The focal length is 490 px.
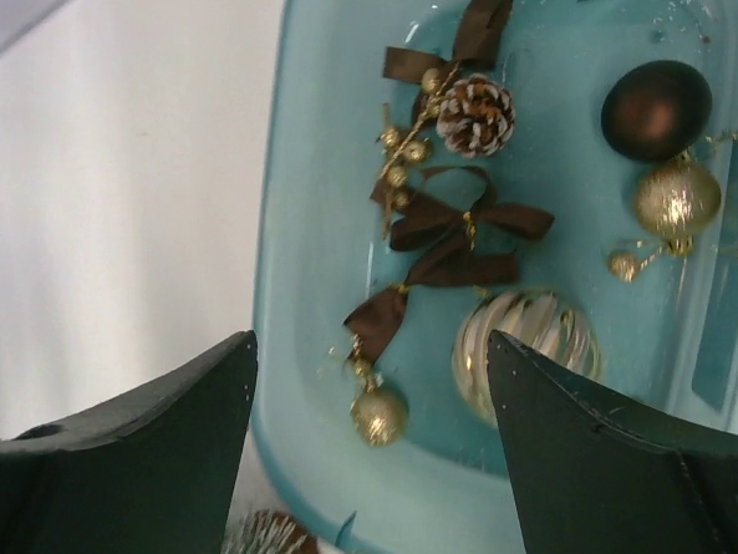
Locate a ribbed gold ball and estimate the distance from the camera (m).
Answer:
[538, 319], 0.242 m

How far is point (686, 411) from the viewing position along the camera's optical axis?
248 millimetres

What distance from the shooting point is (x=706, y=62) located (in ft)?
0.805

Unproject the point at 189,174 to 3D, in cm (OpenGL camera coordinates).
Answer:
(-16.4, 9.3, -44.7)

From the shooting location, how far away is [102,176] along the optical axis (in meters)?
0.512

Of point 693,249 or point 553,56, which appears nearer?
point 693,249

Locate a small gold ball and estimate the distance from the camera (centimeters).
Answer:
(378, 413), 32.7 centimeters

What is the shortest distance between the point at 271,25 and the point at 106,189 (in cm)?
25.3

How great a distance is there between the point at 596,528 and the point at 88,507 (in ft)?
0.244

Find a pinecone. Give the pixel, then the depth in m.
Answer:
(474, 115), 0.273 m

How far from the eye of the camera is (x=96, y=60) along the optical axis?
1.672 ft

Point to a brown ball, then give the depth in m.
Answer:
(656, 107), 0.229 m

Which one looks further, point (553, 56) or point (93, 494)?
point (553, 56)

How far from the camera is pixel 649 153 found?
238 mm

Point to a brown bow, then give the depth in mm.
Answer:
[462,222], 307 mm

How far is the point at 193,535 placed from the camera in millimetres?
97

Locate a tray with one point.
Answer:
[314, 346]

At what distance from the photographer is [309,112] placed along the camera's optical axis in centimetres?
29.4

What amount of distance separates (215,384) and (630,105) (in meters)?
0.231

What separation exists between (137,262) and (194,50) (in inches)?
8.27

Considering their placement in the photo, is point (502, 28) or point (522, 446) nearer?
point (522, 446)

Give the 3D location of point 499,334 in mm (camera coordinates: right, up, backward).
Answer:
(37, -16, -136)

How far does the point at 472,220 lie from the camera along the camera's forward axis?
30.4 centimetres
